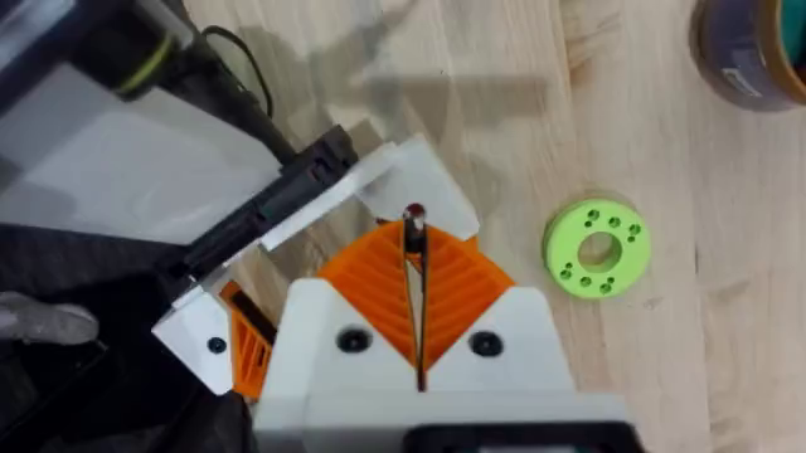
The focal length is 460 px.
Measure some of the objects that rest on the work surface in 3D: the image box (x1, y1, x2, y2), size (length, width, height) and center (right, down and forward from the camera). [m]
green plastic disc: [544, 199, 651, 298]; [0.090, 0.085, 0.021]; [0.167, 0.017, 0.403] m

